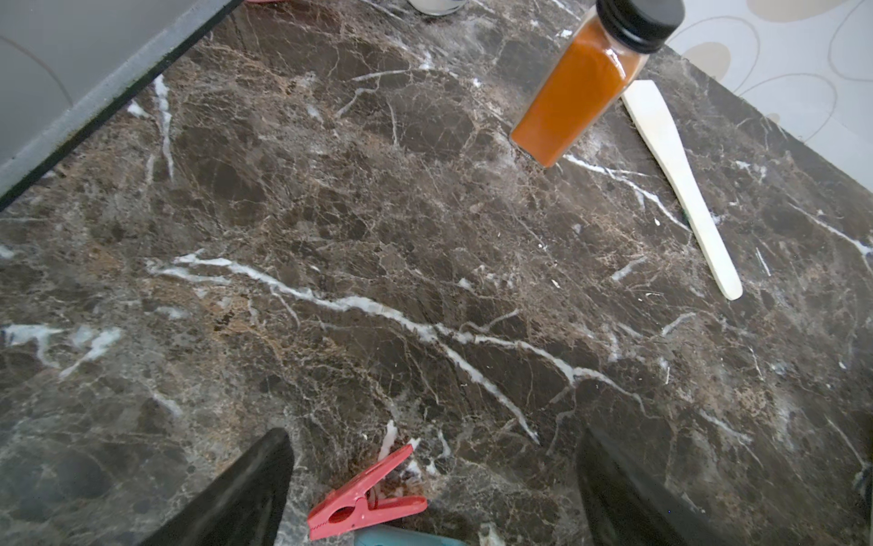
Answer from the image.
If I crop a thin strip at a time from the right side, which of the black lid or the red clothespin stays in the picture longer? the red clothespin
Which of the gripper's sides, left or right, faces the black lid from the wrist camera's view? right
